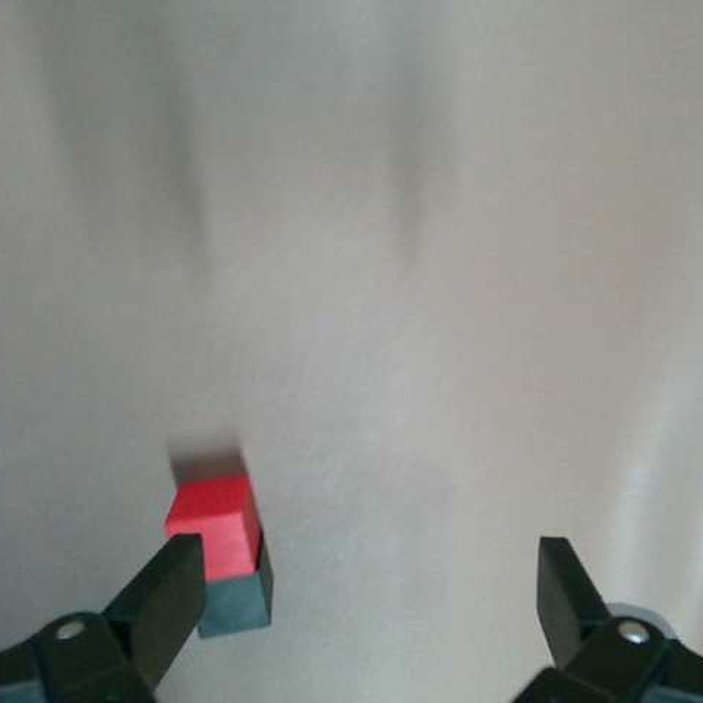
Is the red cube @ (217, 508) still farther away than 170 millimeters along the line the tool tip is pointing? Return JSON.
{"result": false}
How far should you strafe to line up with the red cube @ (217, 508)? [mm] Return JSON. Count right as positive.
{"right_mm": -74}
